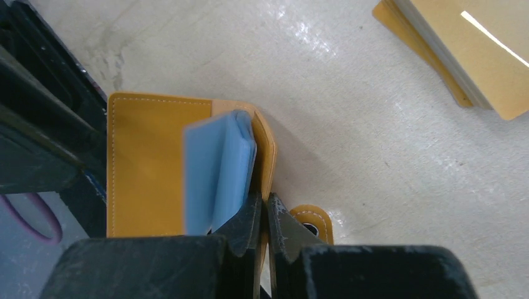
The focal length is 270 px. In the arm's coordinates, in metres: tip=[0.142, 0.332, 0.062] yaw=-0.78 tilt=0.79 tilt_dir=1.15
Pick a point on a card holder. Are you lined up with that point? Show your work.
Card holder: pixel (149, 118)
Where the gripper would land, going straight down: (292, 182)
Offset right in the picture ≈ -0.070 m
Offset up in the picture ≈ 0.046 m
Picture right, in the arm's axes = (cos(yaw), sin(yaw)) = (cos(-0.78), sin(-0.78)) = (0.711, -0.703)
Picture up, in the arm's axes = (-sin(yaw), cos(yaw)) = (0.703, 0.711)
Move = offset right × picture right + offset up × picture up = -0.070 × (0.711, -0.703) + 0.046 × (0.703, 0.711) = (-0.017, 0.082) m
New position = tip + move = (0.142, 0.332) + (-0.017, 0.082) = (0.125, 0.414) m
Distance to move = √((-0.017)² + 0.082²) = 0.084 m
Lined up (within 0.02 m)? 0.084 ≥ 0.02, so no
